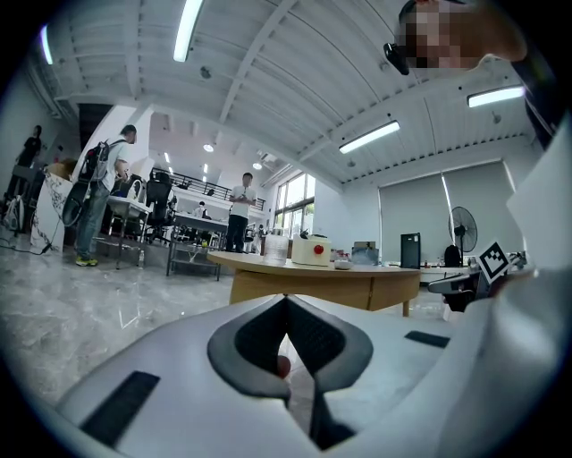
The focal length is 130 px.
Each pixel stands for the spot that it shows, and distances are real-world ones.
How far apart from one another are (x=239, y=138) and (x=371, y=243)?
157.20 inches

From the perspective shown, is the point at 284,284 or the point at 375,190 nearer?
the point at 284,284

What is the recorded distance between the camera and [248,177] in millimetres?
2447

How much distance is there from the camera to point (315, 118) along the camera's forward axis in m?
2.092

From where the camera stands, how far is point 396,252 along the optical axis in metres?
2.815

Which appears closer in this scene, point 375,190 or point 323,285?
point 323,285

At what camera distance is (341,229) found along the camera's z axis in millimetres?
4065

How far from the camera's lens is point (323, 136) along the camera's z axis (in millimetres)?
2497

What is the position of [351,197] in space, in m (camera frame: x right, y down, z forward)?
(2.095, -1.010, 3.981)

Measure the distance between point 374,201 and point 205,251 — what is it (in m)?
4.174

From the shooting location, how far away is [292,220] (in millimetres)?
6166

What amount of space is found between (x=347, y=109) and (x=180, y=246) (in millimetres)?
3461

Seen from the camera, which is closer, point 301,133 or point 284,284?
point 284,284

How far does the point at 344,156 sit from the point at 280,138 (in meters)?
1.663

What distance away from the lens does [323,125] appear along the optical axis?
2.231m

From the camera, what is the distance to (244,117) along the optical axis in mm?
2168

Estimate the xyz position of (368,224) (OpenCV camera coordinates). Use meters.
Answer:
(2.318, -0.112, 3.429)

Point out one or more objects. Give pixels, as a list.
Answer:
- floor fan (459, 224)
